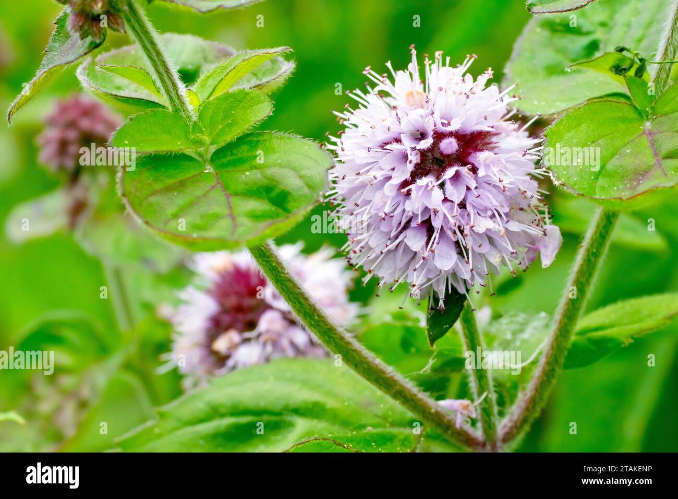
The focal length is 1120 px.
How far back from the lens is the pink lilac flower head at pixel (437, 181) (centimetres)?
Close to 13.8 centimetres.

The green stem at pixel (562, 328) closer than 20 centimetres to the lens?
Yes

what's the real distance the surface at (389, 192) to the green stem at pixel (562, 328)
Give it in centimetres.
Around 3.1 centimetres.

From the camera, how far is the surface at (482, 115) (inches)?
It's 5.5 inches away.

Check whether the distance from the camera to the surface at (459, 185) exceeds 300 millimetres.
No

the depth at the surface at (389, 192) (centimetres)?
That's 13.7 centimetres.

